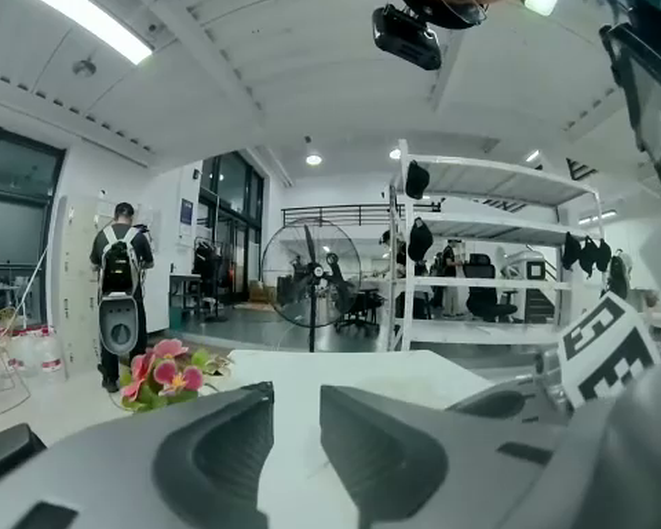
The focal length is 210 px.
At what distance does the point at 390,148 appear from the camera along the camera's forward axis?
606.7 centimetres

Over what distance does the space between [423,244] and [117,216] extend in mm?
2415

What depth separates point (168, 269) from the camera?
236.5cm

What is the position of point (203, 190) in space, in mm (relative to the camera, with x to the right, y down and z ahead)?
(-2693, -1677, 3915)

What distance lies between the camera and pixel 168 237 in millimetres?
2757

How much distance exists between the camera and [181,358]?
0.651 feet

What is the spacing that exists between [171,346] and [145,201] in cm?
340.1

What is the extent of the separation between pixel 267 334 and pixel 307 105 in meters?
2.757

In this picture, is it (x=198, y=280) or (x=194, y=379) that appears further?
(x=198, y=280)

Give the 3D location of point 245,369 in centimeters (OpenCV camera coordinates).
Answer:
(-21.3, 27.2, 46.4)

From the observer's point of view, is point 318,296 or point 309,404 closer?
point 309,404

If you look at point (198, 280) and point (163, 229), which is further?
point (198, 280)

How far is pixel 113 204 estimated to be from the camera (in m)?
1.542

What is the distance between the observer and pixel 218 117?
1.976 m

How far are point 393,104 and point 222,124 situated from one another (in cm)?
194.0

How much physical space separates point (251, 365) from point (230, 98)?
2.280 m

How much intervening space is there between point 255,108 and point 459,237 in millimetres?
2455

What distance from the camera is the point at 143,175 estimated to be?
223.4 cm

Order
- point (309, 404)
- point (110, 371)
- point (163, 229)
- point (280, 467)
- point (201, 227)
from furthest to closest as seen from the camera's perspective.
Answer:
point (201, 227)
point (163, 229)
point (110, 371)
point (309, 404)
point (280, 467)

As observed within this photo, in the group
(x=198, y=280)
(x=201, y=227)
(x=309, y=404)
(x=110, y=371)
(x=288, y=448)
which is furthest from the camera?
(x=201, y=227)

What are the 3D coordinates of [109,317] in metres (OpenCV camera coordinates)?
(-1.672, 0.369, 1.022)

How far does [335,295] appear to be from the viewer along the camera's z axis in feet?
5.034

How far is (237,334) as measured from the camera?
7.708ft
